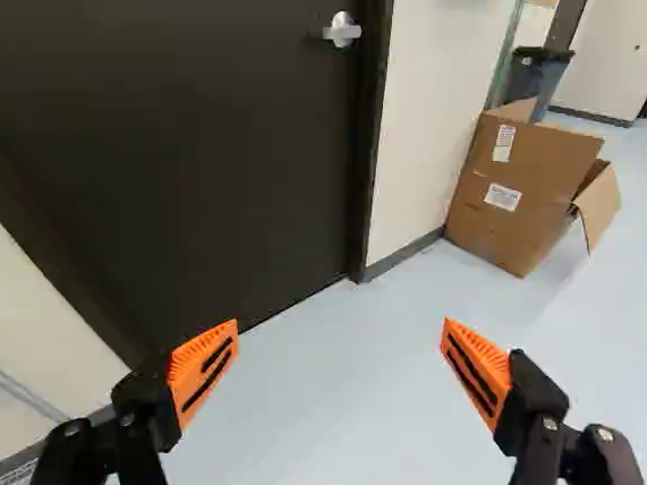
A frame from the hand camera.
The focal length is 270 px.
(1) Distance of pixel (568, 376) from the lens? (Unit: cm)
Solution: about 94.0 cm
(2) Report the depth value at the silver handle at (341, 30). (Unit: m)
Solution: about 0.749 m
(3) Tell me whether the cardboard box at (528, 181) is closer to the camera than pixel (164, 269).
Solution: no
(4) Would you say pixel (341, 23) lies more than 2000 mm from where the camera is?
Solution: no
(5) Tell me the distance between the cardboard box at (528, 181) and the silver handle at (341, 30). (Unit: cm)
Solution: about 101.5 cm
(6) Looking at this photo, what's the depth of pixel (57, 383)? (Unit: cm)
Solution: about 73.9 cm
